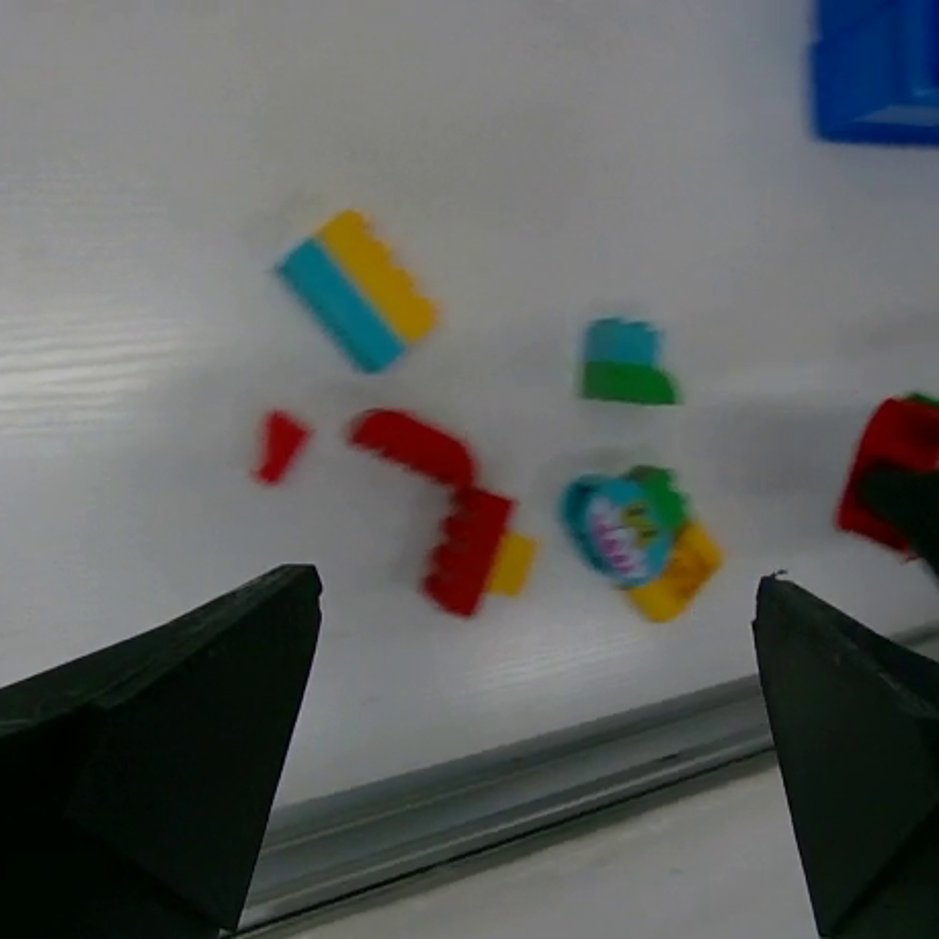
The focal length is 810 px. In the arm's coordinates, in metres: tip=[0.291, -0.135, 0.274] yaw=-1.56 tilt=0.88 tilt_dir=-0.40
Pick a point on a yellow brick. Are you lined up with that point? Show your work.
Yellow brick: pixel (347, 236)
Where the gripper would land if lowered vertically: (318, 486)
Gap right in the picture ≈ 0.010 m
Gap up in the picture ≈ 0.113 m
Picture right, in the arm's axes = (cos(yaw), sin(yaw)) = (cos(-1.56), sin(-1.56)) = (0.011, -1.000)
Picture up, in the arm's axes = (-sin(yaw), cos(yaw)) = (1.000, 0.011)
Move = gap right × picture right + gap up × picture up = 0.010 × (0.011, -1.000) + 0.113 × (1.000, 0.011) = (0.113, -0.009) m
New position = tip + move = (0.291, -0.135) + (0.113, -0.009) = (0.404, -0.144) m
Distance to move = √(0.113² + (-0.009)²) = 0.113 m
Lined up (within 0.02 m)? 0.113 ≥ 0.02, so no
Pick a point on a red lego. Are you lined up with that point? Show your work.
Red lego: pixel (913, 435)
Where the gripper would land if lowered vertically: (318, 486)
Gap right in the picture ≈ 0.209 m
Gap up in the picture ≈ 0.027 m
Picture right, in the arm's axes = (cos(yaw), sin(yaw)) = (cos(-1.56), sin(-1.56)) = (0.011, -1.000)
Picture up, in the arm's axes = (-sin(yaw), cos(yaw)) = (1.000, 0.011)
Move = gap right × picture right + gap up × picture up = 0.209 × (0.011, -1.000) + 0.027 × (1.000, 0.011) = (0.029, -0.209) m
New position = tip + move = (0.291, -0.135) + (0.029, -0.209) = (0.320, -0.344) m
Distance to move = √(0.029² + (-0.209)²) = 0.211 m
Lined up (within 0.02 m)? 0.211 ≥ 0.02, so no
